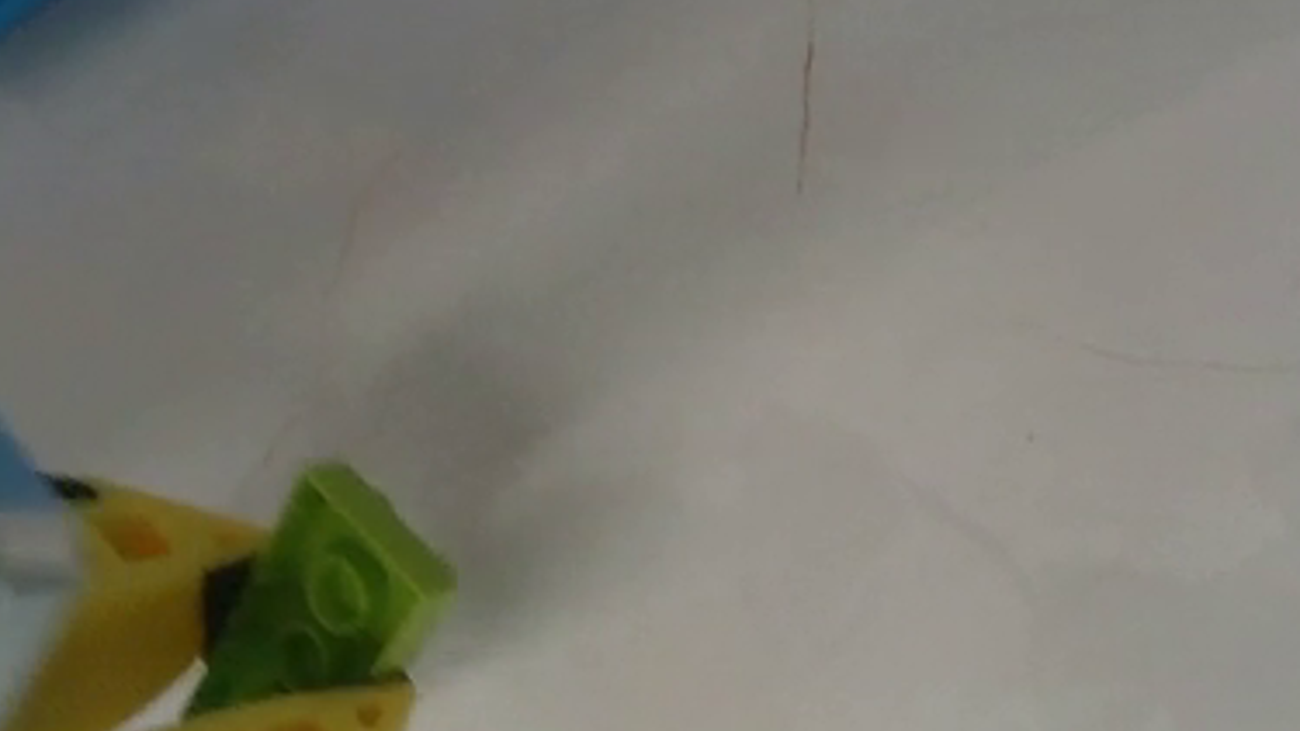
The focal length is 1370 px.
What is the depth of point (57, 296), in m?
0.325
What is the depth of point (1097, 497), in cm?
23.6
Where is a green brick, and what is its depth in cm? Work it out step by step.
Location: (348, 590)
Endpoints: (249, 579), (411, 660)
Span in pixels = √((411 - 249)² + (660 - 579)²) = 181 px
Physical span ≈ 3.1 cm
Depth = focal length × physical span / span in pixels = 1370 × 3.1 / 181 = 23.5 cm
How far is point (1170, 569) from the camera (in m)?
0.232
